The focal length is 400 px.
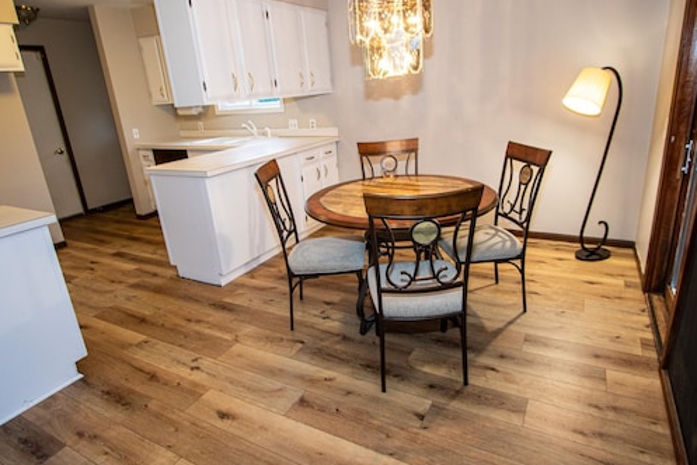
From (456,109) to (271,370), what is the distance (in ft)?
8.89

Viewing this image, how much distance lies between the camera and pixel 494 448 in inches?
64.3

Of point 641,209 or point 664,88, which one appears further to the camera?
point 641,209

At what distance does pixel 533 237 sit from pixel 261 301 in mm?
2474

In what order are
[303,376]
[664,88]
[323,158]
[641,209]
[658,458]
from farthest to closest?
[323,158]
[641,209]
[664,88]
[303,376]
[658,458]

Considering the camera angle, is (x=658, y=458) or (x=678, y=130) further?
(x=678, y=130)

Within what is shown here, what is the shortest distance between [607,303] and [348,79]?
3.05 m

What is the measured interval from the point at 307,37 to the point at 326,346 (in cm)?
293

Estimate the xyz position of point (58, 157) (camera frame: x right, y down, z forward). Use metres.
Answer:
(-3.68, -0.97, 5.19)

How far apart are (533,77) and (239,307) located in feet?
9.66

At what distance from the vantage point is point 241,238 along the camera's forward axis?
10.9 ft

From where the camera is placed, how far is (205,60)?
294 cm

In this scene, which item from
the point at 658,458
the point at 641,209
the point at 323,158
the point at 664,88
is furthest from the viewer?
the point at 323,158

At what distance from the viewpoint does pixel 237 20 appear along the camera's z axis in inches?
123

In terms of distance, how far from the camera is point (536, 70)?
312cm

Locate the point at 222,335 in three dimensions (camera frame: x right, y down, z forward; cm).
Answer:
(-79, 65, 258)

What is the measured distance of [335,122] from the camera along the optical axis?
424 cm

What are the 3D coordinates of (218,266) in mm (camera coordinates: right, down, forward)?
(-1013, 263, 3169)

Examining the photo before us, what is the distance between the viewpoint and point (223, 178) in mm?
3056

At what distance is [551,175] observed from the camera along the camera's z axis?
3331 mm

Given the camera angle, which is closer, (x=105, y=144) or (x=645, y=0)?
(x=645, y=0)

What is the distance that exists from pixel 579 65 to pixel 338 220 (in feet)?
7.86

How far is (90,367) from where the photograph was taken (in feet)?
7.85
